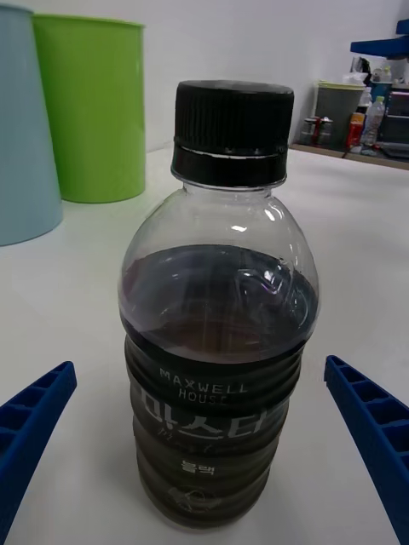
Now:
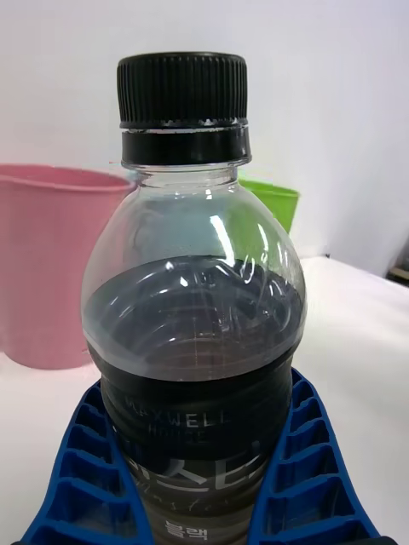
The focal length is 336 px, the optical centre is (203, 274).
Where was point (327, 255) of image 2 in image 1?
hidden
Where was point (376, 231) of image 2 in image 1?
hidden
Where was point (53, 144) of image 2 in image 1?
out of view
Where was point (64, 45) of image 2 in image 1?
out of view
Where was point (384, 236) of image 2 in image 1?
hidden
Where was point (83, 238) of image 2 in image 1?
out of view
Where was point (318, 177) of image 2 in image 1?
[182, 26]
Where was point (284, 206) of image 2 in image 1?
[121, 41]
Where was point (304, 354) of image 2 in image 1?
hidden
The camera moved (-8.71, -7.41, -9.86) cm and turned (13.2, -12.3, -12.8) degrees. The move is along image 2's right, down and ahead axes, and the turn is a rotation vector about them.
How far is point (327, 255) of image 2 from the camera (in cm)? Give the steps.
Match in image 1: hidden, so can't triangulate
Estimated depth ≈ 107.9 cm
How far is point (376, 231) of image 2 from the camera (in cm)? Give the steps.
Match in image 1: hidden, so can't triangulate
Estimated depth ≈ 122.4 cm
